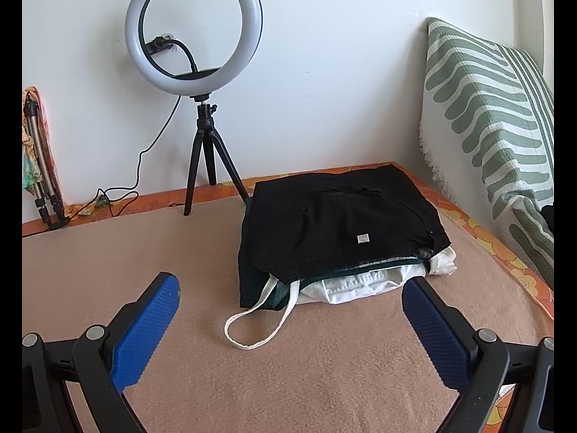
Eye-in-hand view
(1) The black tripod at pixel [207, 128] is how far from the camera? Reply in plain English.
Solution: It's about 454 mm away.
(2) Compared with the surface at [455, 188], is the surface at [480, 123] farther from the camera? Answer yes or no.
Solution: no
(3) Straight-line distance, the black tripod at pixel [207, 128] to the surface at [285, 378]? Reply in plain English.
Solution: The distance is about 417 mm.
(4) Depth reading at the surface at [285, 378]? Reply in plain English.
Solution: Depth: 240 mm.
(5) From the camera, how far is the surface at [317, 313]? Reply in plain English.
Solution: I'd estimate 308 mm.
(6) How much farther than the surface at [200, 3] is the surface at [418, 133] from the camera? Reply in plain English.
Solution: I'd say 292 mm.
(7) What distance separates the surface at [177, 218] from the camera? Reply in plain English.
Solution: The surface at [177, 218] sits about 489 mm away.
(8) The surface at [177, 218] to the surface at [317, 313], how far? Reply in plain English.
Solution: My estimate is 326 mm.
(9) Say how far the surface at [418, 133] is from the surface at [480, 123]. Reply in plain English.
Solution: Roughly 243 mm.
